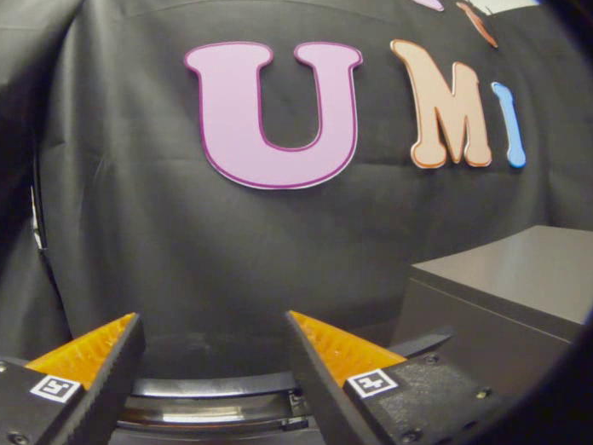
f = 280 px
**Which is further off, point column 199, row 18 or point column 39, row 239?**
Point column 199, row 18

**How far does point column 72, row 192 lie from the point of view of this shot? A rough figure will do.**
29 centimeters

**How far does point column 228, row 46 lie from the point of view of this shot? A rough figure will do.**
36 centimeters

